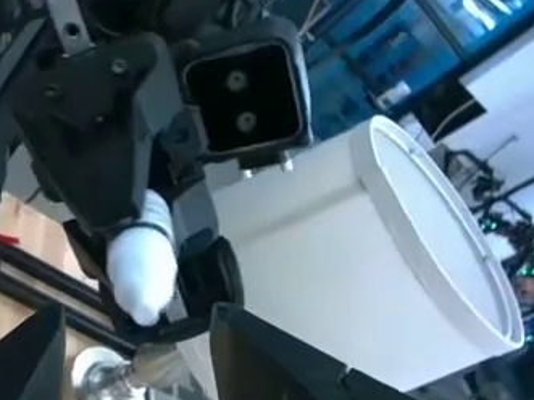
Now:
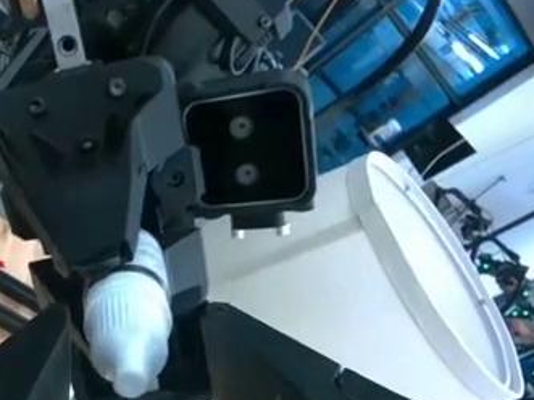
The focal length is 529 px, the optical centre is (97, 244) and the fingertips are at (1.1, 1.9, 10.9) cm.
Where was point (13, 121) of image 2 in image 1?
[34, 106]
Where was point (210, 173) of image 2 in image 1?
[213, 125]
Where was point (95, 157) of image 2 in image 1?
[108, 129]
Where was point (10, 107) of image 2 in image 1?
[30, 94]
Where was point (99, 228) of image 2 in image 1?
[111, 193]
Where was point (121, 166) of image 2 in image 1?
[128, 136]
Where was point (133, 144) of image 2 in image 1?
[136, 116]
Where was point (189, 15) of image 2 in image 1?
out of view
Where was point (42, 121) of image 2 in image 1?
[59, 103]
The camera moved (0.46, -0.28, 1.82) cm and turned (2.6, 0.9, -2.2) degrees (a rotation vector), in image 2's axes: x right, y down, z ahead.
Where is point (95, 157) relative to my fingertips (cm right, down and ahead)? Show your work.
Match in image 1: (108, 129)
Lens distortion: small
Without the rotation = (108, 129) rotated by (-2.6, -0.9, 2.2) degrees = (104, 154)
Disparity in x = 104 − 95 = 9 px, too small to triangulate
Estimated depth ≈ 14.2 cm
Right of the camera = (x − centre x) × depth ÷ focal length = (95 − 97) × 14.2 ÷ 529 = -0.1 cm
Down from the camera = (y − centre y) × depth ÷ focal length = (157 − 244) × 14.2 ÷ 529 = -2.3 cm
From the fingertips = (right, down, depth) − fingertips = (-0.1, -2.3, 14.2) − (1.1, 1.9, 10.9) = (-1.2, -4.2, 3.3) cm
Would closing now pinch that exact spot? no
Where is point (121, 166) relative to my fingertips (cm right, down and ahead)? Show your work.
Match in image 1: (128, 136)
Lens distortion: small
Without the rotation = (128, 136) rotated by (-2.6, -0.9, 2.2) degrees = (123, 162)
Disparity in y = 162 − 166 = -4 px, too small to triangulate
Estimated depth ≈ 14.0 cm
Right of the camera = (x − centre x) × depth ÷ focal length = (121 − 97) × 14.0 ÷ 529 = 0.6 cm
Down from the camera = (y − centre y) × depth ÷ focal length = (166 − 244) × 14.0 ÷ 529 = -2.1 cm
From the fingertips = (right, down, depth) − fingertips = (0.6, -2.1, 14.0) − (1.1, 1.9, 10.9) = (-0.5, -4.0, 3.1) cm
Would closing now pinch that exact spot? no
